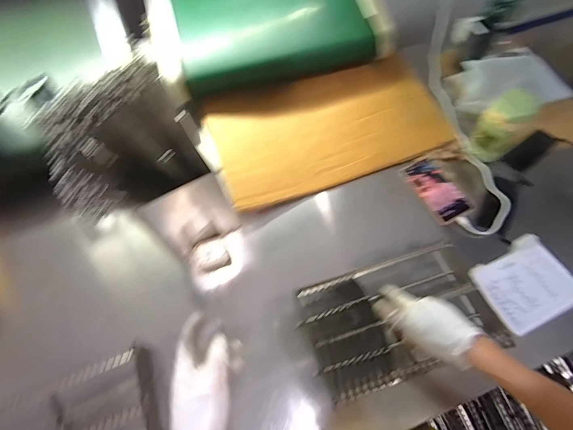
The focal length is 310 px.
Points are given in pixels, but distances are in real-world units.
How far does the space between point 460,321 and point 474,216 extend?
339mm

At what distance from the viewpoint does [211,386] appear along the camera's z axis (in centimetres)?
29.7

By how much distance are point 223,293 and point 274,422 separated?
0.240 meters

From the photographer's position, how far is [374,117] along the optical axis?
80.0 centimetres

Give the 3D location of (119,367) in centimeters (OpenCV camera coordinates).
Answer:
(-27.9, 25.4, 51.7)

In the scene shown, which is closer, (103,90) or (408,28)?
(103,90)

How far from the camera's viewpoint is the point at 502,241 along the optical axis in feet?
2.139

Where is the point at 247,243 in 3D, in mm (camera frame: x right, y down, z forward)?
(-86, 64, 682)

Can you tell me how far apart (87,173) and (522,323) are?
752 millimetres

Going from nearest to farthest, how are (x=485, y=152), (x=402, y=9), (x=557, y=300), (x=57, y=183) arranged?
(x=57, y=183)
(x=557, y=300)
(x=485, y=152)
(x=402, y=9)

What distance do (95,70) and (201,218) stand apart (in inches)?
16.17

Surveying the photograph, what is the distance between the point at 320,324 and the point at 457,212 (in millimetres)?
394

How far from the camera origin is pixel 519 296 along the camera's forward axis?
583mm

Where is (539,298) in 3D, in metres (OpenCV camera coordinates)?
(0.476, 0.156, 0.583)

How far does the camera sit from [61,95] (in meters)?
0.435

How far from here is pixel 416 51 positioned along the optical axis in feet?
2.717

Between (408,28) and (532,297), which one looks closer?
(532,297)

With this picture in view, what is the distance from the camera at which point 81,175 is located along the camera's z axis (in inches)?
16.37

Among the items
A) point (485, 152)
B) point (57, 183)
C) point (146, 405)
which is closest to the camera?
point (57, 183)

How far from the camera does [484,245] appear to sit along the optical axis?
659 mm

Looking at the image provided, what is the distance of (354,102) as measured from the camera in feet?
2.591

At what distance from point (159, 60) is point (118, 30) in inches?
4.93
